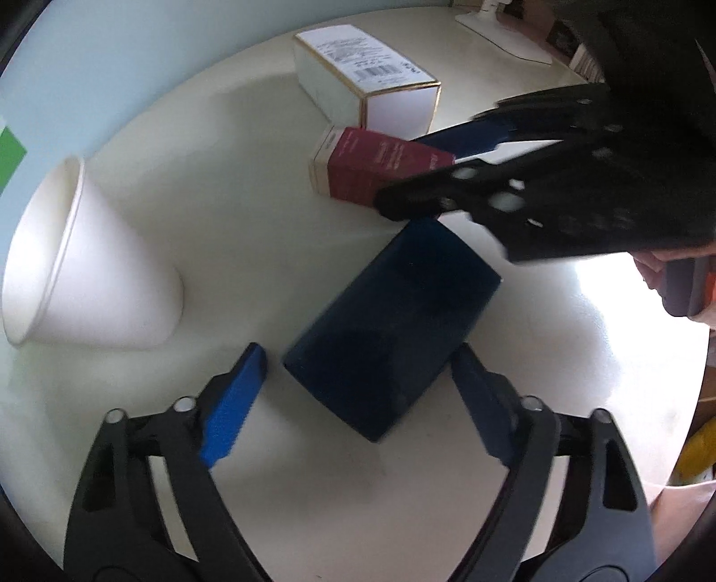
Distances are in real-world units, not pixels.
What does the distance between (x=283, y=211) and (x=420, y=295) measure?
0.249ft

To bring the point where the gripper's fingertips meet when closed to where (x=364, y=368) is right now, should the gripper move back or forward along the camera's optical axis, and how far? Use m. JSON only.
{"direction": "back", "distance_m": 0.036}

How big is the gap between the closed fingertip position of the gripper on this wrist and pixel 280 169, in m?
0.10

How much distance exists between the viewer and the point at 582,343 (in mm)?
111

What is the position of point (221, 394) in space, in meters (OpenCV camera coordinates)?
(-0.043, 0.035, 0.075)

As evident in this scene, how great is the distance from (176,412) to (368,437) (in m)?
0.07

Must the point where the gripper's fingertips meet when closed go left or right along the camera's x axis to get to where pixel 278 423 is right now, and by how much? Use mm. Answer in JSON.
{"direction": "left", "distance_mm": 32}

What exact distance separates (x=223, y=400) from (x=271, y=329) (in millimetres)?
41

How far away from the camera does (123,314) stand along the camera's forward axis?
7.2 centimetres

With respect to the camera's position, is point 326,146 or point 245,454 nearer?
point 245,454

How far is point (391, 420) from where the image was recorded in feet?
0.30

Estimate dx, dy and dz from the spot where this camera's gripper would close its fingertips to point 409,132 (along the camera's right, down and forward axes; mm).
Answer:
(29, -120, 9)

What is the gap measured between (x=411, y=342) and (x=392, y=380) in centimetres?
1.6

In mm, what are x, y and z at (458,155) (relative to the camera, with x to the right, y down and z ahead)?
(51, -64, 124)

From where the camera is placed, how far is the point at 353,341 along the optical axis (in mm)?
97

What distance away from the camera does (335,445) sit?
0.315 feet

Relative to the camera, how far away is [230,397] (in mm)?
77

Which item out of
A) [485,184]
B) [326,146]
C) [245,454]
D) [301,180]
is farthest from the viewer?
[301,180]

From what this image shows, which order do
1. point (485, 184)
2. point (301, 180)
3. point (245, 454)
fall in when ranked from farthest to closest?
1. point (301, 180)
2. point (245, 454)
3. point (485, 184)

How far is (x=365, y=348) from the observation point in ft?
0.32

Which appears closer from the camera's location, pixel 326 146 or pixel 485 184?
pixel 485 184

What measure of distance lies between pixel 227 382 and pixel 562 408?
152 millimetres

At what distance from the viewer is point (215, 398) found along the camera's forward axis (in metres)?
0.07

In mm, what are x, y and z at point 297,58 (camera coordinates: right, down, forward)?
(-42, -154, 141)

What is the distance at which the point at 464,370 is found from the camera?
9.4cm

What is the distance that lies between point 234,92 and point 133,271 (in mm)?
173

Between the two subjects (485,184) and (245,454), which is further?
(245,454)
